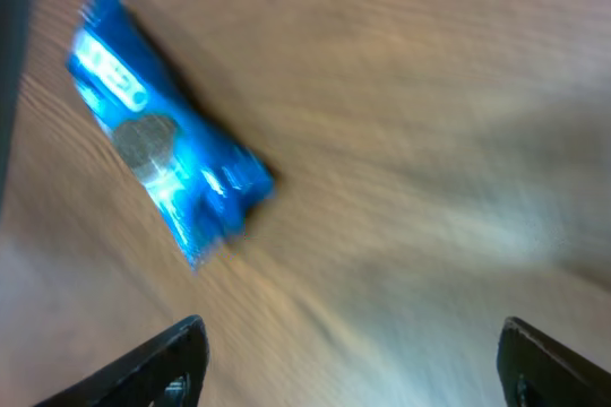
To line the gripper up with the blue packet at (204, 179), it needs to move 6.4 cm left.
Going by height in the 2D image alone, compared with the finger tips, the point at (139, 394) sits lower.
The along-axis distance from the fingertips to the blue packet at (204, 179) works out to 7.7 cm.
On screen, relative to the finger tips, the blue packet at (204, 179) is higher.
